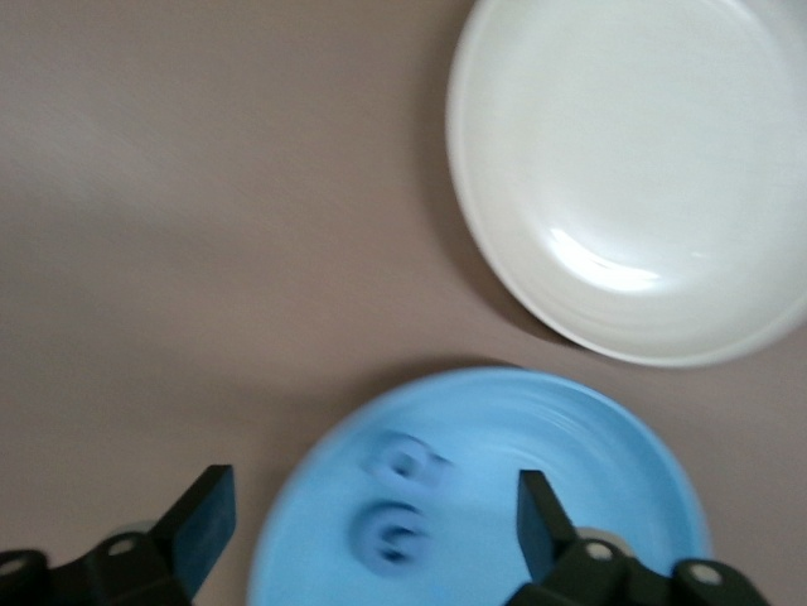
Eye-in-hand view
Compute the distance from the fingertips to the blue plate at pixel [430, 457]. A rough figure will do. 2in.
